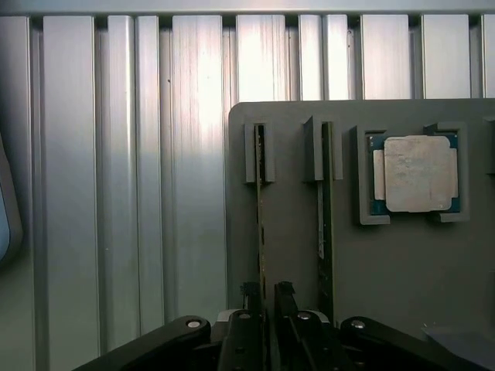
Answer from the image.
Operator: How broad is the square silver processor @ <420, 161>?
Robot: 1.7 in
